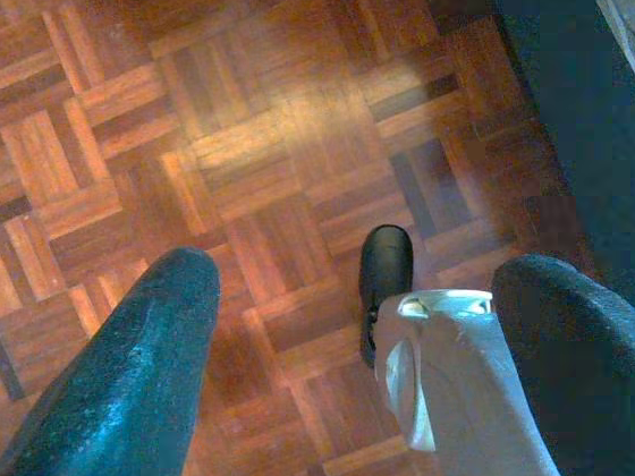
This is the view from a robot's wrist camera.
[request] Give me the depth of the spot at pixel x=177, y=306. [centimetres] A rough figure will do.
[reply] 7 cm
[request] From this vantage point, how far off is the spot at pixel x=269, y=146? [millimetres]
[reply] 653 mm
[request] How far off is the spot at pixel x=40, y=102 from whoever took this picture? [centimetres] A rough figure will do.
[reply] 67 cm
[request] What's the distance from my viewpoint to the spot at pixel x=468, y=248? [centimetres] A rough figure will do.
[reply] 64 cm
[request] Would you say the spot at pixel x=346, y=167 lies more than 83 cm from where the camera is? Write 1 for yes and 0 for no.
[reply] 0
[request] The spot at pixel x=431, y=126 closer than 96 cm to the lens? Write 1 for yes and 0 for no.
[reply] 1
